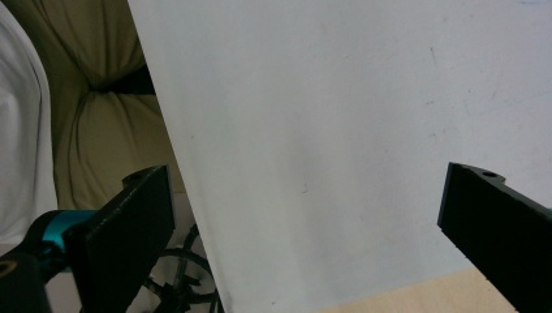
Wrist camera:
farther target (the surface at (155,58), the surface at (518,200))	the surface at (155,58)
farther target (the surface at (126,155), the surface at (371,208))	the surface at (126,155)
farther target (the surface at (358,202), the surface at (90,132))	the surface at (90,132)
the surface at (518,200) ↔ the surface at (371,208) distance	17.9 cm
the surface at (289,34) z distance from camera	24.3 cm
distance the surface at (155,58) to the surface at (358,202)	21.8 cm
